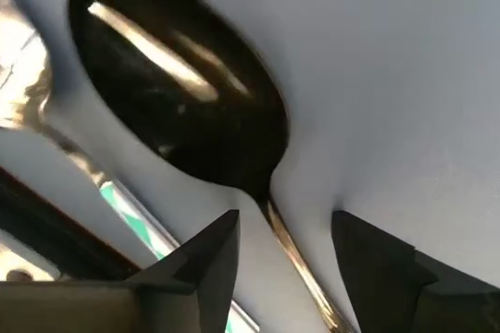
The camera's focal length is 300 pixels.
- the dark spoon at [181, 102] left-right relation to gripper: left
- range to the shiny silver spoon at [1, 60] from gripper tips: 97 mm
- the dark spoon at [181, 102] vertical misalignment, end effector frame: up: 44 mm
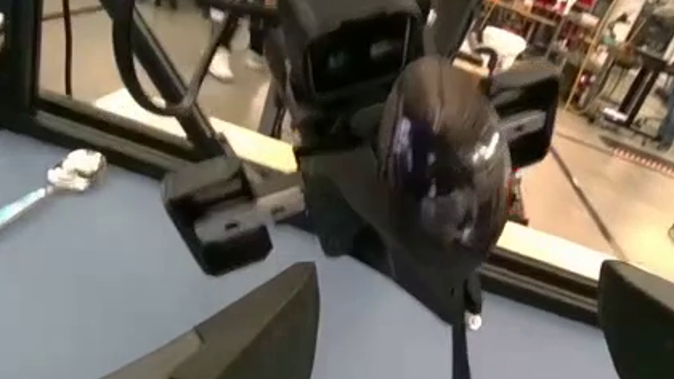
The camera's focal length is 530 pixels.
- the silver spoon at [15, 209] left-right relation to gripper: left
